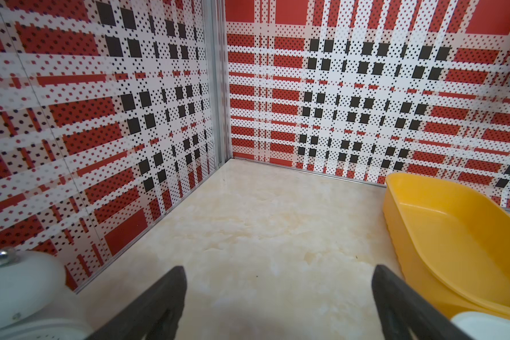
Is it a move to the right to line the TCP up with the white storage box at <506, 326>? yep
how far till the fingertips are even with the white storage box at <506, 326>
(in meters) About 0.02 m.
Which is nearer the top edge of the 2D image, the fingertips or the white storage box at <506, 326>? The fingertips.
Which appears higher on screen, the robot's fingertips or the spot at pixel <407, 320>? The robot's fingertips.
